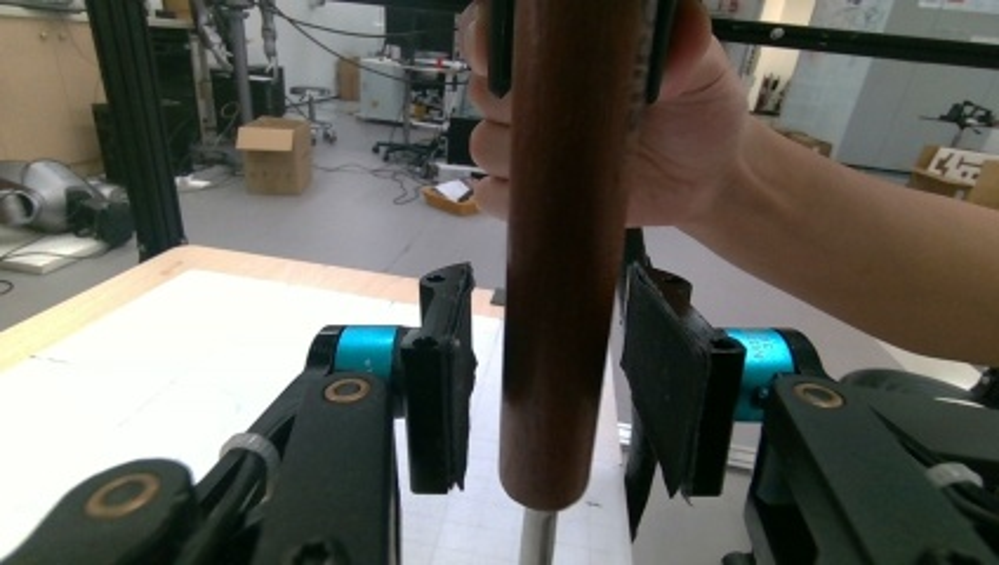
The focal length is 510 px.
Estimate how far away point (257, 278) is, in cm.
62.7
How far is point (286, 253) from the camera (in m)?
2.162
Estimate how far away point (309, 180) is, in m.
3.073
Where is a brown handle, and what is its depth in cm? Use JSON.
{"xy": [578, 81], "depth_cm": 7.3}
